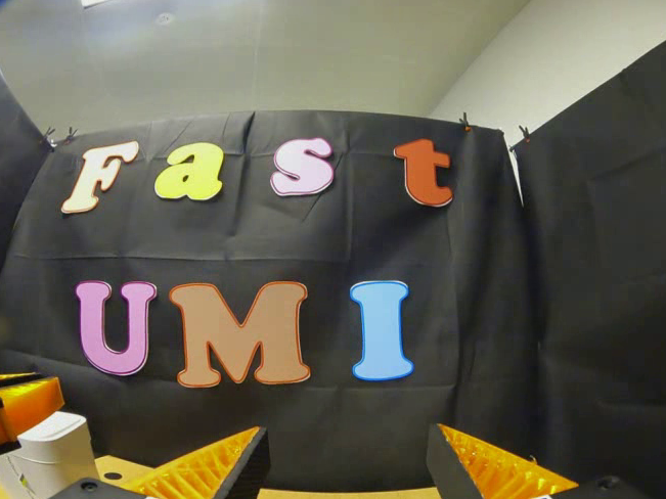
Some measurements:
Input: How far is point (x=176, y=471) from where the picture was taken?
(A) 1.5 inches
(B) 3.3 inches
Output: (B) 3.3 inches
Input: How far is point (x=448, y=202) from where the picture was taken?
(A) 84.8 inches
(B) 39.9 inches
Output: (B) 39.9 inches
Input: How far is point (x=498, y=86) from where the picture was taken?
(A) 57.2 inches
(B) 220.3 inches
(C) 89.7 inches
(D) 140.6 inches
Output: (A) 57.2 inches
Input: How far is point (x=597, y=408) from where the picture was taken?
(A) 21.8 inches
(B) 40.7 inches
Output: (A) 21.8 inches
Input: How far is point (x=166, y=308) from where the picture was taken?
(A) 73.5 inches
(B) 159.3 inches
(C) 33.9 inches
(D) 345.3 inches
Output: (C) 33.9 inches
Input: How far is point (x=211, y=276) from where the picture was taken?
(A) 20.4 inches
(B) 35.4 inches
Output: (B) 35.4 inches
